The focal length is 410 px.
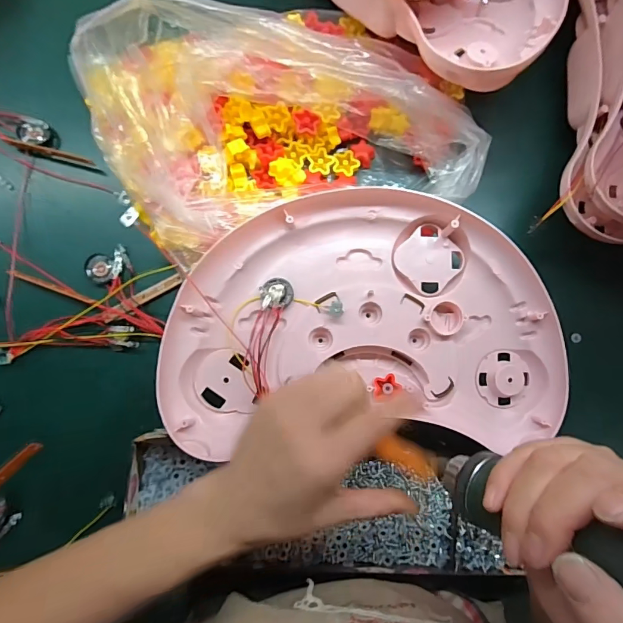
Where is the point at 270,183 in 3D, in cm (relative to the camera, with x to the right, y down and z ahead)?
(-3.6, -12.3, 41.5)

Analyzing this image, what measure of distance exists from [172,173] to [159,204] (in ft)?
0.124

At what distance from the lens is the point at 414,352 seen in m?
0.363

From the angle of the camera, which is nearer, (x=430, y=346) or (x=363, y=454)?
(x=363, y=454)

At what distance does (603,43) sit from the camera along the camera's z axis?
1.225ft

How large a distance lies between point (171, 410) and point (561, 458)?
0.926 feet

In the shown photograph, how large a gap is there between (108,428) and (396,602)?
0.297m

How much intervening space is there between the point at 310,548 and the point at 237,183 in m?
0.338

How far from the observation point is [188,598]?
389 mm

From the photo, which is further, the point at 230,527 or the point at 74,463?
the point at 74,463

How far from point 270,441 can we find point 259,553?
0.153 metres

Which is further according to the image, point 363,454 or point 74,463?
point 74,463

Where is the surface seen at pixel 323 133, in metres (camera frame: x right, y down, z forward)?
(0.016, -0.174, 0.417)

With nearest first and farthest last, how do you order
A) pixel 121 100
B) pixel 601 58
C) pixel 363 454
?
1. pixel 363 454
2. pixel 121 100
3. pixel 601 58

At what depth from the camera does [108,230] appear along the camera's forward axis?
41.9 cm

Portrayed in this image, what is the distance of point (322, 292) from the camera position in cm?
37.2

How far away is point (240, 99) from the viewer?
39.4 centimetres

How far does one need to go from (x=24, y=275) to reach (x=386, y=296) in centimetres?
33.1

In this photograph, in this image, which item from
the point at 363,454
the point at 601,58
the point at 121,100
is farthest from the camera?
the point at 601,58

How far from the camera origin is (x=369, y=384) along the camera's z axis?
1.222 feet

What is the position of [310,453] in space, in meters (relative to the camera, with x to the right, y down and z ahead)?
(0.001, 0.084, 0.238)

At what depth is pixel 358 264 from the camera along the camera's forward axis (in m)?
0.377

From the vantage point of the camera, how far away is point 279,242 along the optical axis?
0.377 m
